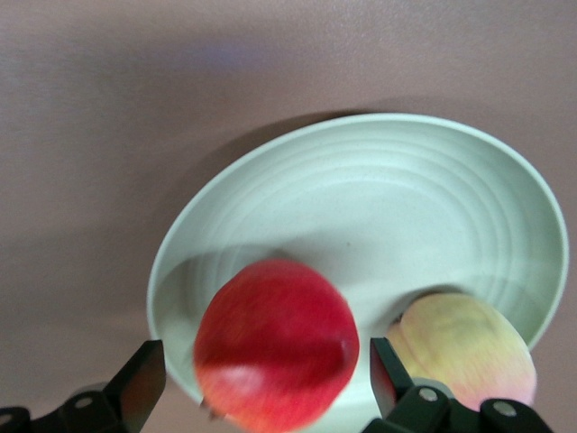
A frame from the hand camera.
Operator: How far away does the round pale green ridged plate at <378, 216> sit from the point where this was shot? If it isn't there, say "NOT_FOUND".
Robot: Roughly 7.3 in
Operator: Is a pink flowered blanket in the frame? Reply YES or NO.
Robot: NO
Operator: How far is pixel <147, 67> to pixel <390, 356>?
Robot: Roughly 6.1 in
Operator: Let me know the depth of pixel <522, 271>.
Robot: Roughly 7.8 in
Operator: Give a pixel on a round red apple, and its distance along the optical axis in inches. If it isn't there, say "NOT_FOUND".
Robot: <275, 352>, 5.3 in
